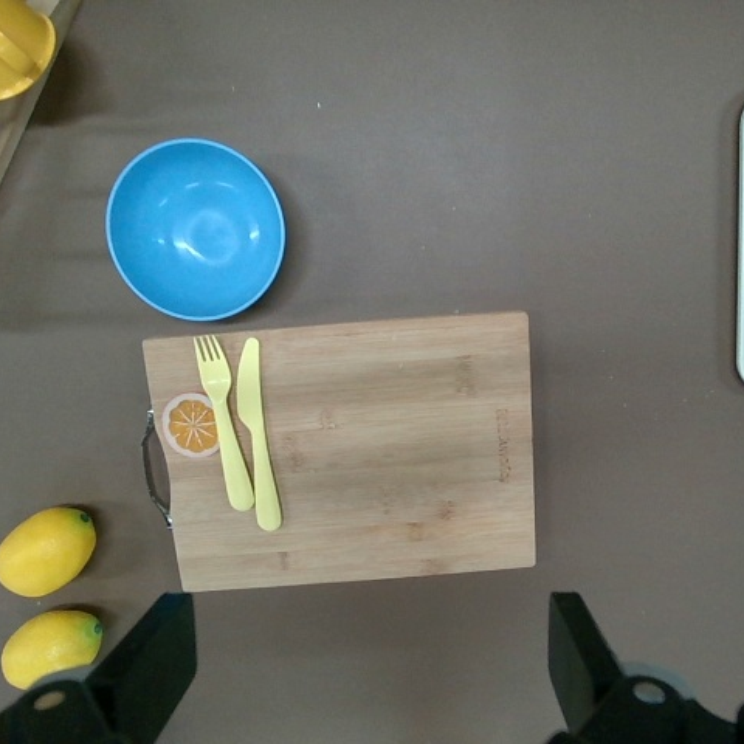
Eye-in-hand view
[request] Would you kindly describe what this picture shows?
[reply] The picture shows a grey surface seen from above, with a wooden board holding a yellow fork, a yellow knife and a citrus slice, a blue bowl and two lemons nearby, and dark gripper fingers at the bottom edge.
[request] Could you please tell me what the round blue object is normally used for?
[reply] It is a bowl, normally used for holding or serving food.
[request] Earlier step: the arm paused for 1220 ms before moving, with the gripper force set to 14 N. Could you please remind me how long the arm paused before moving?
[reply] 1220 ms
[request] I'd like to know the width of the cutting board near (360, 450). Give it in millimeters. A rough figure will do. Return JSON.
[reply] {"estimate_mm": 323}
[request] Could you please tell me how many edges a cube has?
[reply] Twelve edges
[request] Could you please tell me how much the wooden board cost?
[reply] I'm sorry, but its price can't be told from the photo.
